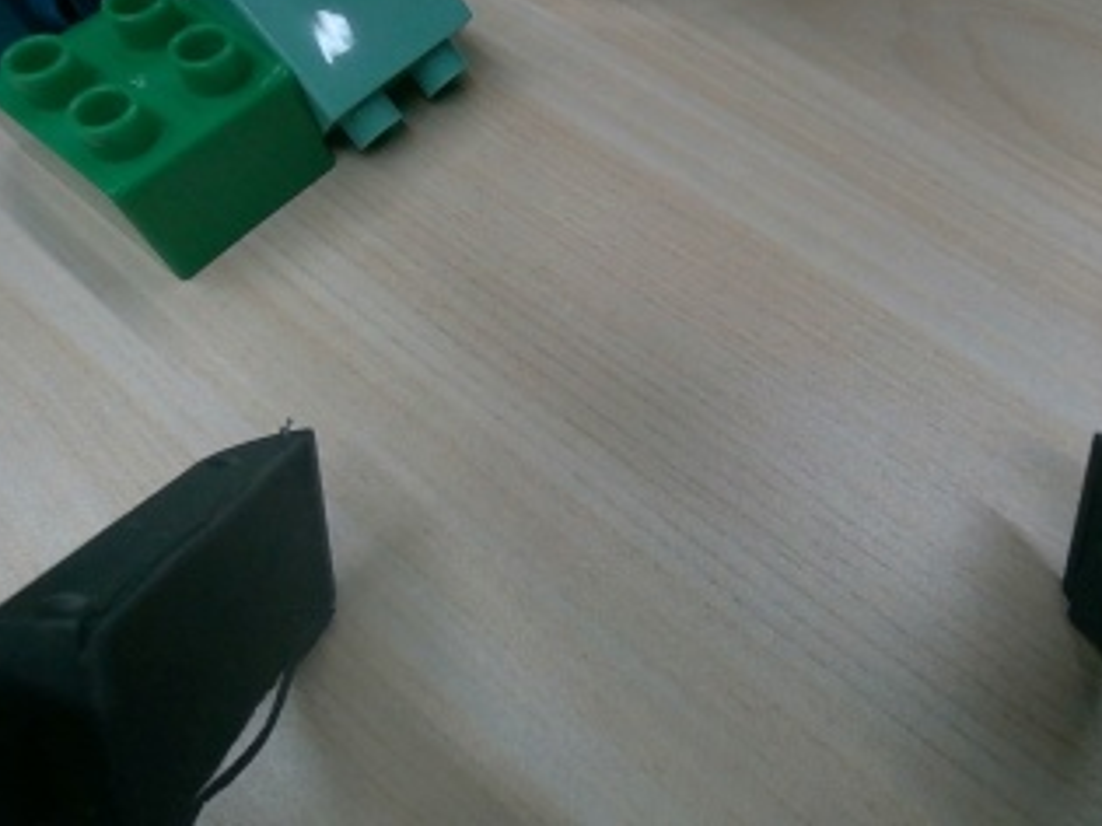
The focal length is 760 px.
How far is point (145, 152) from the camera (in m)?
0.104
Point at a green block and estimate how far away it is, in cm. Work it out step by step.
Position in the image: (152, 99)
Opposite edges: (94, 188), (236, 37)
Size in pixels = √((236 - 94)² + (188 - 37)²) = 207 px
Physical size ≈ 2.9 cm
Distance = focal length · physical size / size in pixels = 760 · 2.9 / 207 = 10.6 cm
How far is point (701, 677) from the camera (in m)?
0.092
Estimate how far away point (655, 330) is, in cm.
11.5
